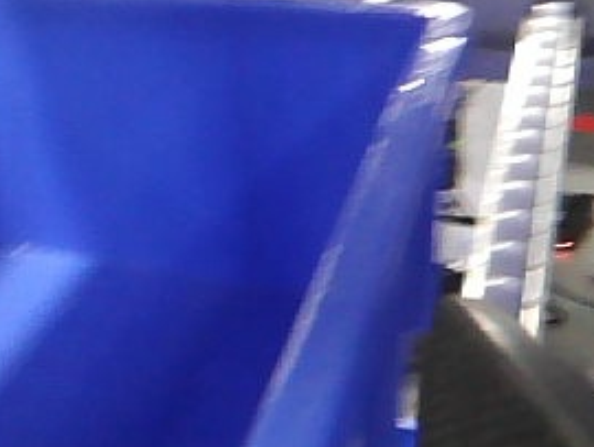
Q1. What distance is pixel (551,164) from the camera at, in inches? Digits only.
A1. 28.9

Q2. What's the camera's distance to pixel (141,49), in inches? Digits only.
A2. 21.4

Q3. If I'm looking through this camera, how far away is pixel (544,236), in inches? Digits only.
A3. 26.1

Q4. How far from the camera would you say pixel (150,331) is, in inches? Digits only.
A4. 22.2

